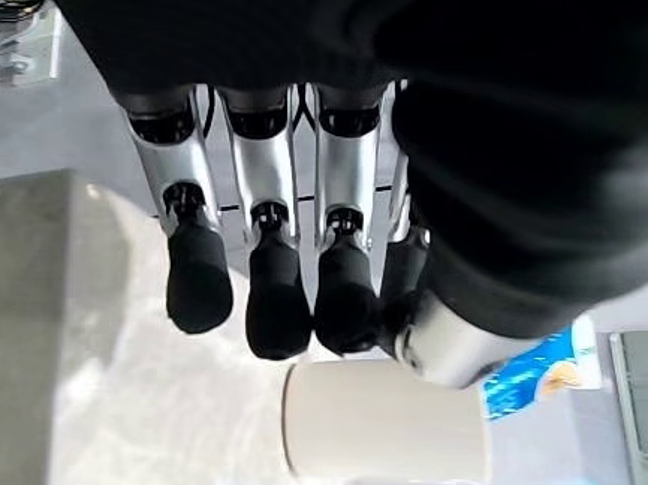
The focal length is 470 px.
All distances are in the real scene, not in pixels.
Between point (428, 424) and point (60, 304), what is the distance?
9.44 inches

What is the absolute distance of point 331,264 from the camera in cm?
13.4

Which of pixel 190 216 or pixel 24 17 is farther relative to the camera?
pixel 24 17

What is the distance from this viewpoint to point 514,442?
539mm

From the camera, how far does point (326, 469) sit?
0.308 m

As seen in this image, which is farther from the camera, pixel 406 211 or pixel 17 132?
pixel 17 132

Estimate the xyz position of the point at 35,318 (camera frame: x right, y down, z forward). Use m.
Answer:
(-0.088, 0.023, 0.138)

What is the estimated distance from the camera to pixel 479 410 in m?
0.294

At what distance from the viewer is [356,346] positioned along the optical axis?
125 millimetres

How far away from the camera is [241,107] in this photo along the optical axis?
0.116 meters

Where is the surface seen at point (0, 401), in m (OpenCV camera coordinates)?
(-0.098, 0.048, 0.136)

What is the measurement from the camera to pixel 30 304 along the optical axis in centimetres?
14.0

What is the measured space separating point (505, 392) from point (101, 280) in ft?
0.949

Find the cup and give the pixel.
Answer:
(383, 421)

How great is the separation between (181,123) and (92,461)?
0.100 meters

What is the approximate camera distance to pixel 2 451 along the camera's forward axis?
5.18 inches

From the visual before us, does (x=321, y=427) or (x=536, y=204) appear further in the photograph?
(x=321, y=427)
